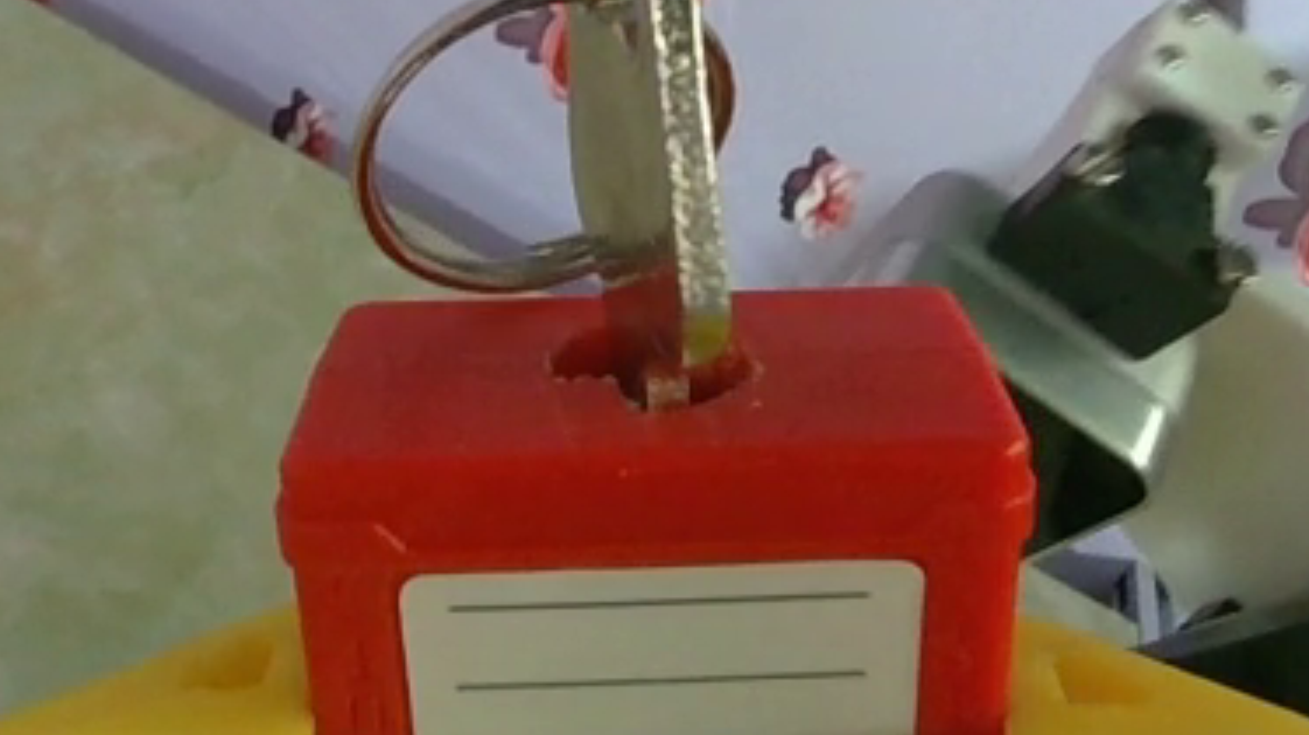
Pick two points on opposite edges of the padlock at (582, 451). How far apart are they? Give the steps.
Real size ≈ 3.6 cm
Opposite edges: (288, 451), (1027, 451)
Apparent size = 1027 - 288 = 739 px
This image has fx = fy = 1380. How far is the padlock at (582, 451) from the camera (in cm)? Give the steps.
Distance from the camera = focal length * real size / apparent size = 1380 * 3.6 / 739 = 6.7 cm
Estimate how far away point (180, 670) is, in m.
0.079
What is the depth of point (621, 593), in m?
0.068
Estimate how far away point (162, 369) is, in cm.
52.4
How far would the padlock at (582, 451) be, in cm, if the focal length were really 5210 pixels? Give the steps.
Distance from the camera = focal length * real size / apparent size = 5210 * 3.6 / 739 = 25.4 cm
